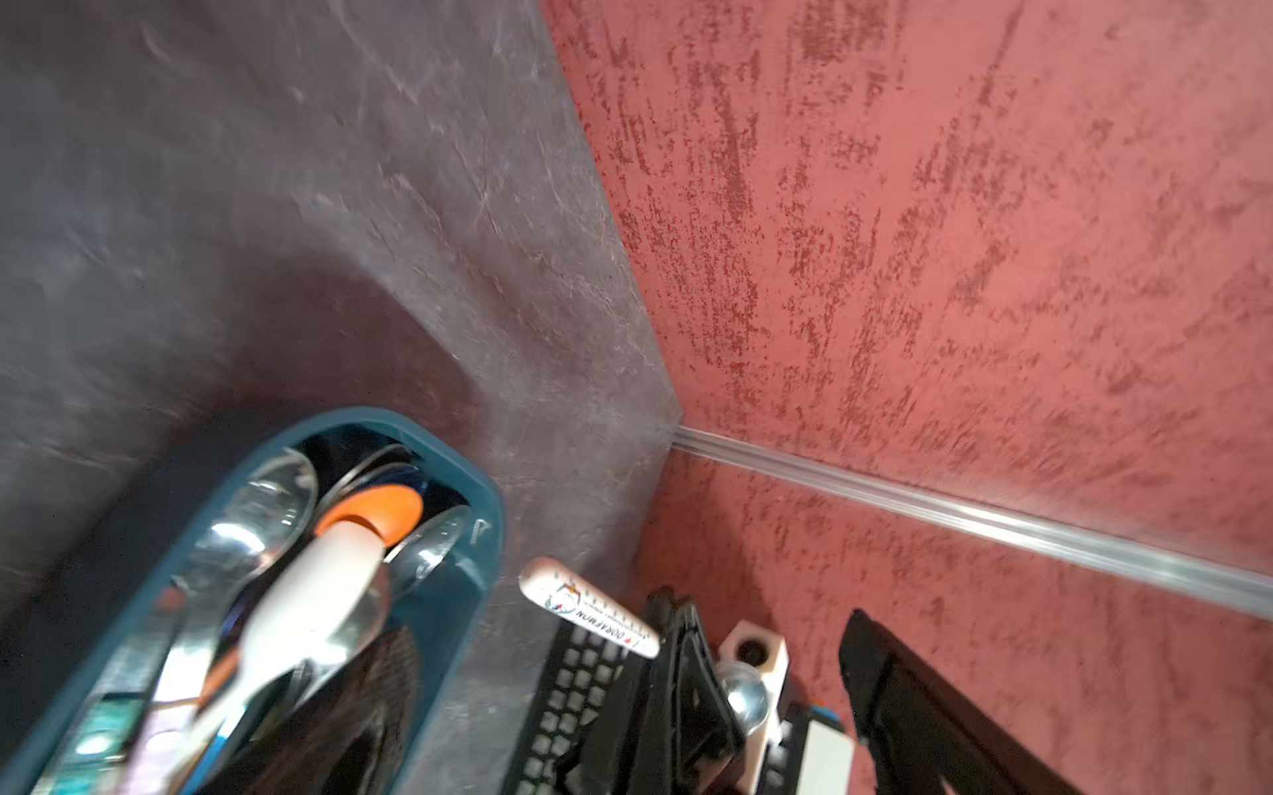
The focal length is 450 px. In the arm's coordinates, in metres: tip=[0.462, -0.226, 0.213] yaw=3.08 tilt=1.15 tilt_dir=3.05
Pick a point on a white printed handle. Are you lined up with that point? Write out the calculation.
White printed handle: at (550, 583)
Where the gripper would land if it went straight down: (148, 434)
Gap right in the image: about 0.030 m
Gap up in the image: about -0.035 m
Image right, in the arm's axes = (cos(yaw), sin(yaw)) = (cos(3.08), sin(3.08)) = (-0.998, 0.062)
Image up, in the arm's axes = (-sin(yaw), cos(yaw)) = (-0.062, -0.998)
Move = gap right * image right + gap up * image up = 0.030 * (-0.998, 0.062) + (-0.035) * (-0.062, -0.998) = (-0.028, 0.037) m
New position = tip + move = (0.462, -0.226) + (-0.028, 0.037) = (0.434, -0.189) m
Distance to move = sqrt((-0.028)^2 + 0.037^2) = 0.046 m
Lined up (within 0.02 m)? 0.046 >= 0.02, so no
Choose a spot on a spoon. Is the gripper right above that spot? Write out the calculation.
Spoon: at (311, 597)
Where the gripper would land if it went straight down: (148, 434)
Gap right in the image: about 0.008 m
Gap up in the image: about -0.072 m
Image right, in the arm's axes = (cos(yaw), sin(yaw)) = (cos(3.08), sin(3.08)) = (-0.998, 0.062)
Image up, in the arm's axes = (-sin(yaw), cos(yaw)) = (-0.062, -0.998)
Move = gap right * image right + gap up * image up = 0.008 * (-0.998, 0.062) + (-0.072) * (-0.062, -0.998) = (-0.004, 0.072) m
New position = tip + move = (0.462, -0.226) + (-0.004, 0.072) = (0.458, -0.154) m
Distance to move = sqrt((-0.004)^2 + 0.072^2) = 0.072 m
Lined up (within 0.02 m)? 0.072 >= 0.02, so no
